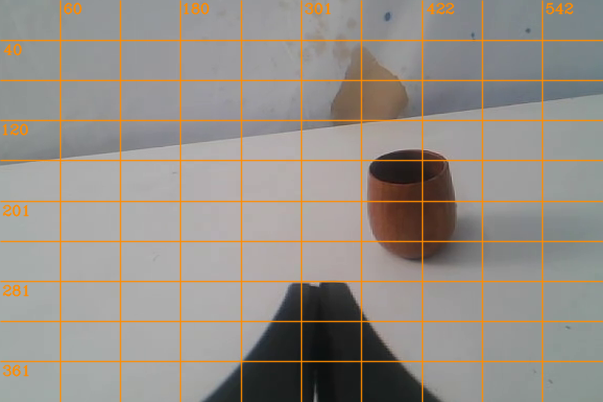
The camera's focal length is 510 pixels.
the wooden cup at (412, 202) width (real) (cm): 7.1
